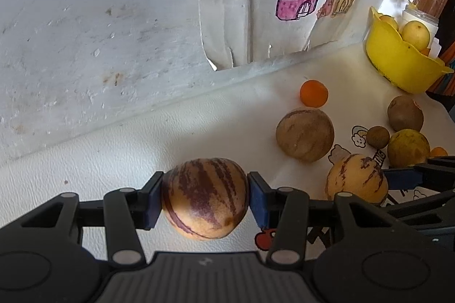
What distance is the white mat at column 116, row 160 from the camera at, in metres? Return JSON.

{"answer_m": 0.171}

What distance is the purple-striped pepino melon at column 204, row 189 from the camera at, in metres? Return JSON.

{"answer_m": 0.123}

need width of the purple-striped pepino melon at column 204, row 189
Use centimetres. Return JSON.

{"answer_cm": 4.3}

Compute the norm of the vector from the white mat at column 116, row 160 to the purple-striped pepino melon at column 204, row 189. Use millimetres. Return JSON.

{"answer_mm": 76}

